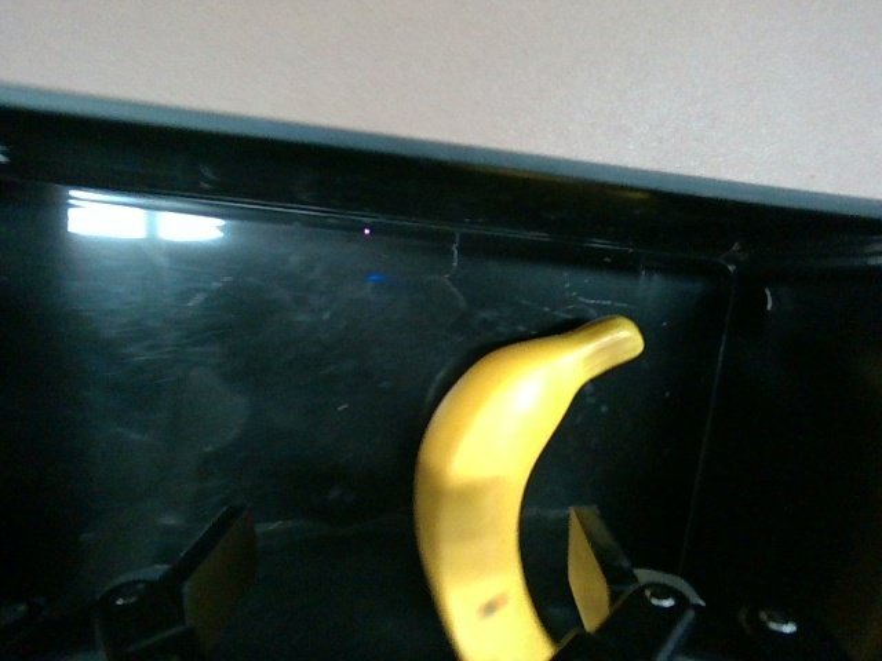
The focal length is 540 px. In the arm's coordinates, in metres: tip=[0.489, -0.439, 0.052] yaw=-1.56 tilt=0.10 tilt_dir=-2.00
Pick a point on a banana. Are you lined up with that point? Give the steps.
Banana: pixel (488, 482)
Going straight down, the gripper lands at: (409, 494)
Error right in the image ≈ 0.026 m
Error up in the image ≈ 0.011 m
Image right, in the arm's axes = (cos(yaw), sin(yaw)) = (cos(-1.56), sin(-1.56)) = (0.011, -1.000)
Image up, in the arm's axes = (-sin(yaw), cos(yaw)) = (1.000, 0.011)
Move = error right × image right + error up × image up = 0.026 × (0.011, -1.000) + 0.011 × (1.000, 0.011) = (0.011, -0.026) m
New position = tip + move = (0.489, -0.439) + (0.011, -0.026) = (0.500, -0.465) m
Distance to move = √(0.011² + (-0.026)²) = 0.028 m
Lined up (within 0.02 m)? 0.028 ≥ 0.02, so no
